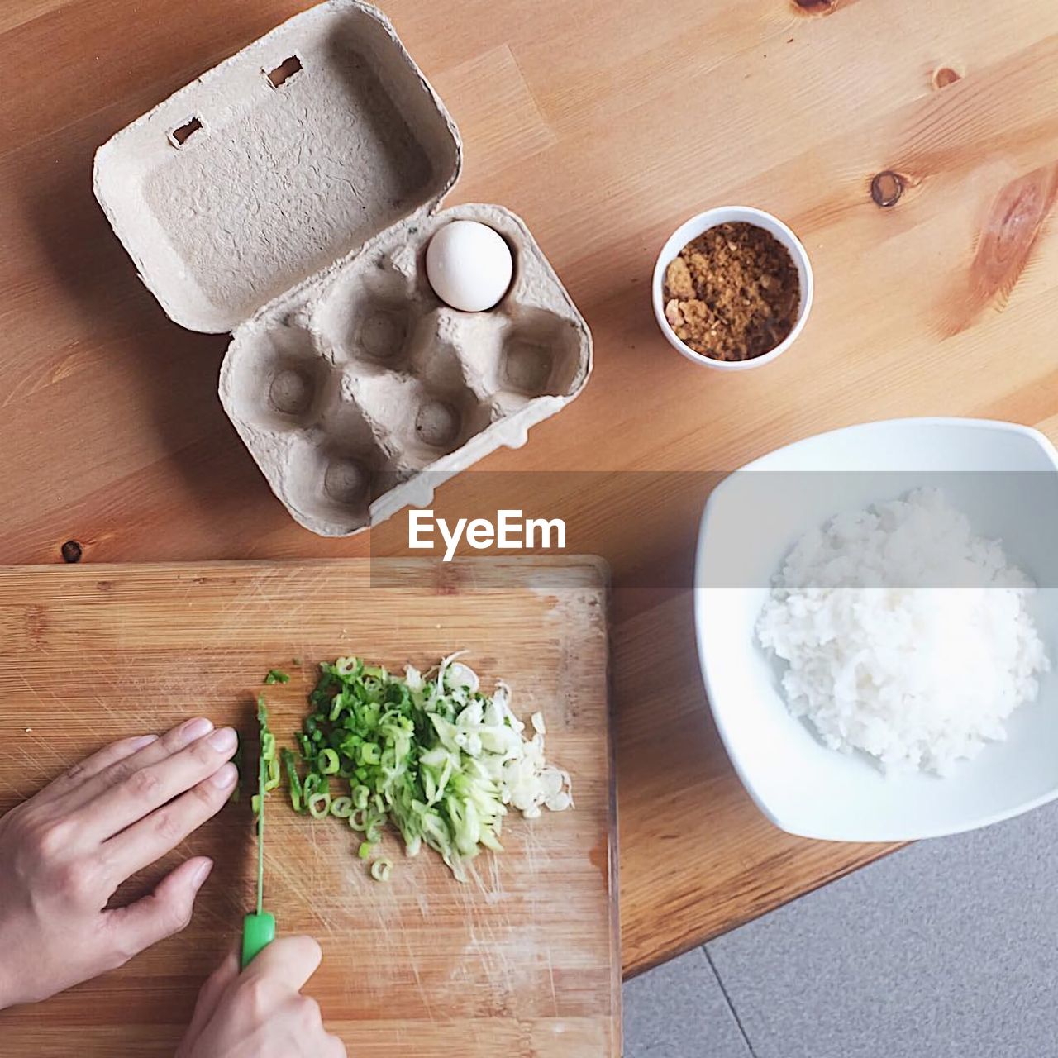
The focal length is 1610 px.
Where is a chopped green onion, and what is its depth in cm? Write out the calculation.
Pixel: (422, 759)
Opposite edges: (302, 729), (569, 794)
Span in the image = sqrt((569 - 302)**2 + (794 - 729)**2) = 275 px
True span ~ 14.4 cm
Depth = focal length * true span / span in the image = 1610 * 14.4 / 275 = 84.3 cm
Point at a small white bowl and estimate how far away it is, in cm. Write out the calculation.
Pixel: (694, 233)
Opposite edges: (728, 370), (736, 205)
Span in the image = sqrt((736 - 728)**2 + (370 - 205)**2) = 165 px
True span ~ 8.6 cm
Depth = focal length * true span / span in the image = 1610 * 8.6 / 165 = 83.9 cm
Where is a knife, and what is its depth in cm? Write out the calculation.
Pixel: (259, 917)
Opposite edges: (245, 967), (264, 698)
Span in the image = sqrt((264 - 245)**2 + (967 - 698)**2) = 270 px
True span ~ 14.0 cm
Depth = focal length * true span / span in the image = 1610 * 14.0 / 270 = 83.5 cm
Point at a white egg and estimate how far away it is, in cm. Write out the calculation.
Pixel: (469, 265)
Opposite edges: (449, 225), (490, 308)
Span in the image = sqrt((490 - 449)**2 + (308 - 225)**2) = 93 px
True span ~ 4.7 cm
Depth = focal length * true span / span in the image = 1610 * 4.7 / 93 = 81.4 cm
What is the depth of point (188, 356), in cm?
88.4
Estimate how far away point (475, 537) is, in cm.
87.7
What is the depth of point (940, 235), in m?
0.876
